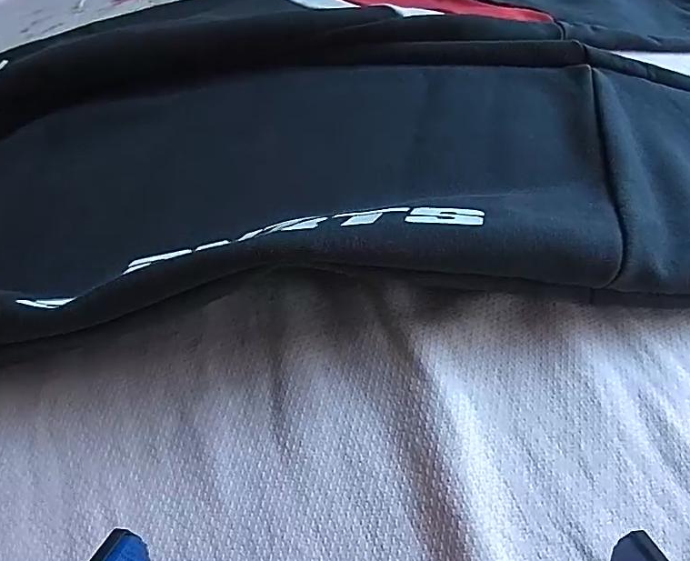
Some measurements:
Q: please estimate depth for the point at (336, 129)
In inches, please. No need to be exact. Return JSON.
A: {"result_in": 9}
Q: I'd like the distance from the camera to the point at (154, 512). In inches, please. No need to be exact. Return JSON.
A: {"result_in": 5}
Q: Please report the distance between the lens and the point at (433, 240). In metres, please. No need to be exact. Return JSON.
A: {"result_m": 0.15}
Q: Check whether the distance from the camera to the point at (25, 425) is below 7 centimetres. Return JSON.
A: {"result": false}
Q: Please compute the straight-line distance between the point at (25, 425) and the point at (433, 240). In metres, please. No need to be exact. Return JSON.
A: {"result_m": 0.13}
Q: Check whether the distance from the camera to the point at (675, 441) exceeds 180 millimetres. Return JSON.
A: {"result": false}
